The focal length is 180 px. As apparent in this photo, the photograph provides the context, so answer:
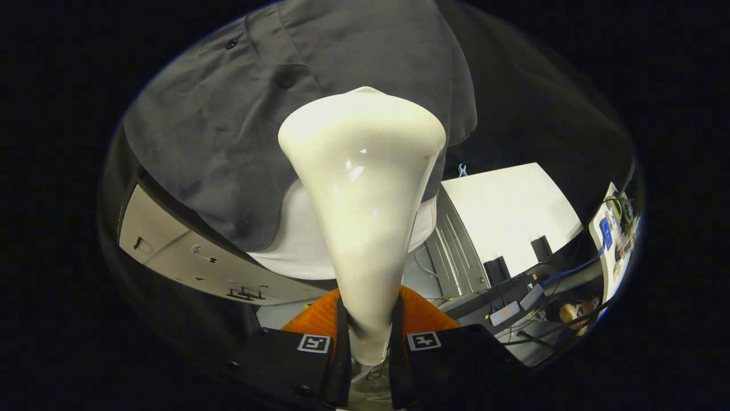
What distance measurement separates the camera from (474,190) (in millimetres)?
543

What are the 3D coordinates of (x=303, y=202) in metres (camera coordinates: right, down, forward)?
(-0.082, -0.008, 0.216)

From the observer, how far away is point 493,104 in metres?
0.663

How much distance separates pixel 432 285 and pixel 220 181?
3.539ft

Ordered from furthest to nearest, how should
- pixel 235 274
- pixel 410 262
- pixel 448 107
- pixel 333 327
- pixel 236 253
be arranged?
pixel 410 262 → pixel 235 274 → pixel 236 253 → pixel 448 107 → pixel 333 327

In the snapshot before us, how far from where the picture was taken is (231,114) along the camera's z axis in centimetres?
12.7

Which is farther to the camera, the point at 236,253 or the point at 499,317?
the point at 499,317

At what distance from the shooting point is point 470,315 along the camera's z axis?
19.35 inches

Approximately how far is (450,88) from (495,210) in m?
0.479

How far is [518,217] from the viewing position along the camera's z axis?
444mm

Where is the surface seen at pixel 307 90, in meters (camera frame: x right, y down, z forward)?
(-0.063, -0.135, 0.138)

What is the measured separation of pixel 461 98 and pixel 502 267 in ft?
1.475

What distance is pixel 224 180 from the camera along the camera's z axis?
166mm

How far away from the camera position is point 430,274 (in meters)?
0.960

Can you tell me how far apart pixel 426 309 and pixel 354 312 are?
0.148 ft

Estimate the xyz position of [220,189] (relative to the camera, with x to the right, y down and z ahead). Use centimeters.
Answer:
(-18.2, -2.6, 16.7)

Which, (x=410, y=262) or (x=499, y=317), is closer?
(x=499, y=317)

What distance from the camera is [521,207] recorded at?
457 mm

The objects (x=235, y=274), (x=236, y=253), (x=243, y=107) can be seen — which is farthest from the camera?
(x=235, y=274)

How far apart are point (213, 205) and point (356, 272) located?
0.209 meters

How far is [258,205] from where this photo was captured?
0.202m

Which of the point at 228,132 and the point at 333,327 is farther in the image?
the point at 228,132
